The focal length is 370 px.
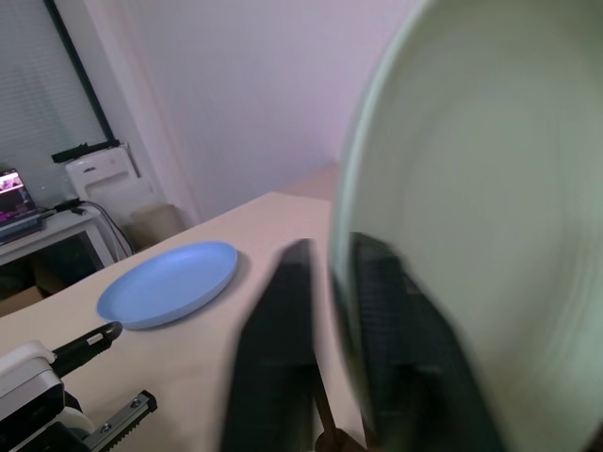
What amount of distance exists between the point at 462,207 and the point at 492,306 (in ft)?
0.160

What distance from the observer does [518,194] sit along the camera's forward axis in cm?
14.4

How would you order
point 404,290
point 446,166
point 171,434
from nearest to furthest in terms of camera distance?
point 404,290
point 446,166
point 171,434

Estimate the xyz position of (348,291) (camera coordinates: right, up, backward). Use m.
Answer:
(0.011, -0.013, -0.076)

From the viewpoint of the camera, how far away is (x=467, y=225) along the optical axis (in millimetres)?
131

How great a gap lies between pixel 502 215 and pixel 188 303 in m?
0.358

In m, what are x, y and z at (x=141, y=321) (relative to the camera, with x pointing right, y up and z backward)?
(-0.176, -0.109, -0.420)

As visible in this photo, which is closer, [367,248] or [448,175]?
[367,248]

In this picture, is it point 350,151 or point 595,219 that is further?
point 595,219

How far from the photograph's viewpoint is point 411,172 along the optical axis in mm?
111

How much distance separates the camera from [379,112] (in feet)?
0.261

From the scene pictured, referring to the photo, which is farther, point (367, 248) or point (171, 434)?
point (171, 434)

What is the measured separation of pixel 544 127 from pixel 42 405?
0.254 m

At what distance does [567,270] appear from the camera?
0.161 meters

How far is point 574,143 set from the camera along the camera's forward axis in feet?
0.487

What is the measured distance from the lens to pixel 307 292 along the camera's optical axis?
0.233 ft

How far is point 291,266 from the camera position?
77 mm

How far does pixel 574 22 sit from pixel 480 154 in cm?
5.7

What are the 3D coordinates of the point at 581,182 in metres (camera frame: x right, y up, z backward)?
(0.119, 0.018, -0.153)

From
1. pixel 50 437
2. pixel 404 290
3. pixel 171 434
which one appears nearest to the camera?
pixel 404 290

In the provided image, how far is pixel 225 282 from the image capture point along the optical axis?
471 millimetres

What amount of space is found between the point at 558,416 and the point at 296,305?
140mm

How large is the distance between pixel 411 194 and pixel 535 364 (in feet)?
0.333
